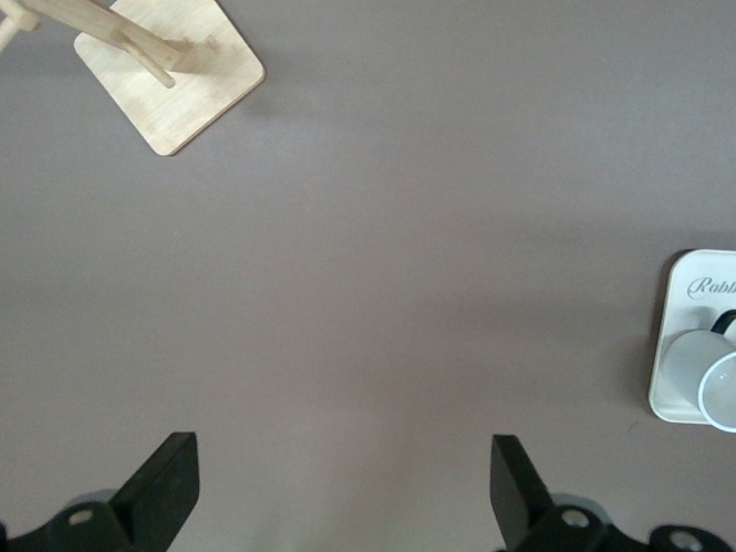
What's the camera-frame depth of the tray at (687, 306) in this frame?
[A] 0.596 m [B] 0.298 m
A
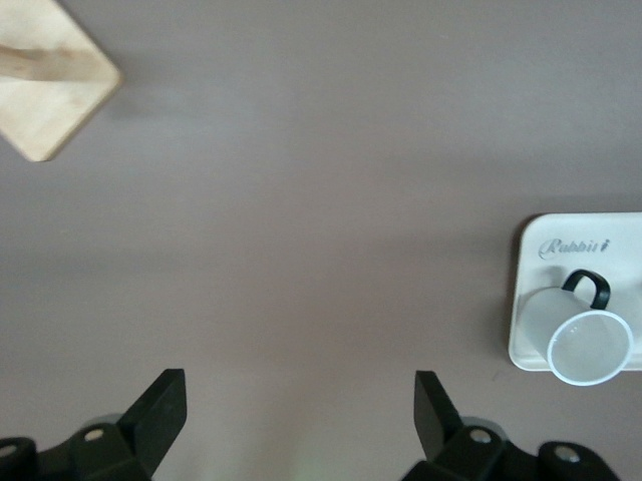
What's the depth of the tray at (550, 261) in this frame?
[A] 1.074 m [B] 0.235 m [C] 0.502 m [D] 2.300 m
C
